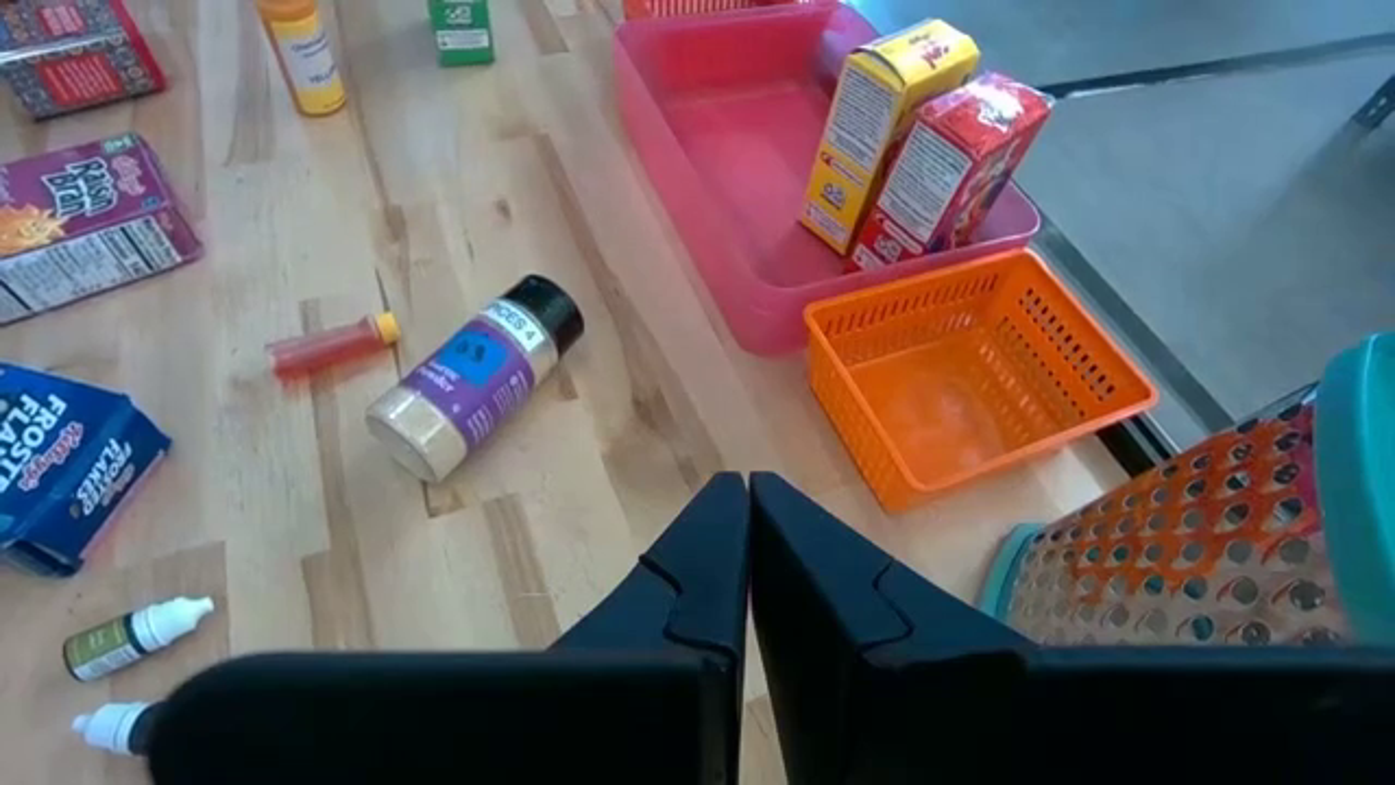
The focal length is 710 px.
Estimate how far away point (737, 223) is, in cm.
47.4
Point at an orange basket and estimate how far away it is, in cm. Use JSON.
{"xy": [971, 371], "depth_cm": 42.2}
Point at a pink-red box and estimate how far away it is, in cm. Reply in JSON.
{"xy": [975, 127], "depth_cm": 34.8}
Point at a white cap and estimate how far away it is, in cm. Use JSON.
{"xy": [166, 620], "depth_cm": 28.5}
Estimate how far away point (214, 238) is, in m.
0.417
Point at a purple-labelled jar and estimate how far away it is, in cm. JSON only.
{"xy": [439, 415], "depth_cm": 31.8}
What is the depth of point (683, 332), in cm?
41.6
